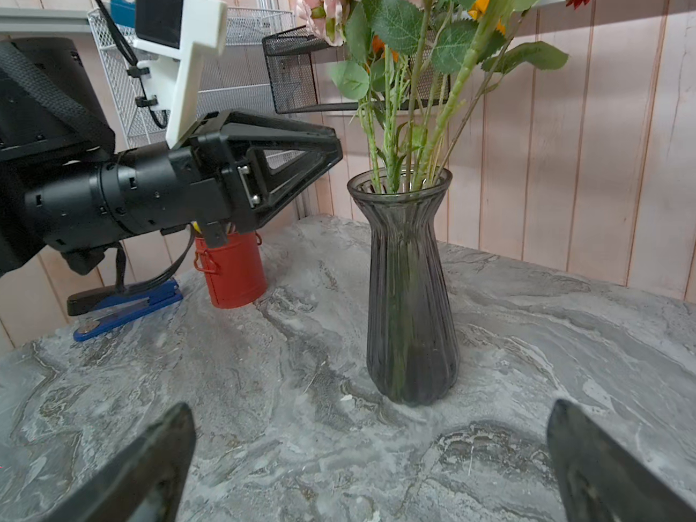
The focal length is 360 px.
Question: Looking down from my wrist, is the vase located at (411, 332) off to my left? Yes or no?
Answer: No.

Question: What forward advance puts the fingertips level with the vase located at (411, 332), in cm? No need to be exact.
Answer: 20

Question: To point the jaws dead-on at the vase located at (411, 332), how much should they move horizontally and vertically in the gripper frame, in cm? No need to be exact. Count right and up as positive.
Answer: (3, -16)

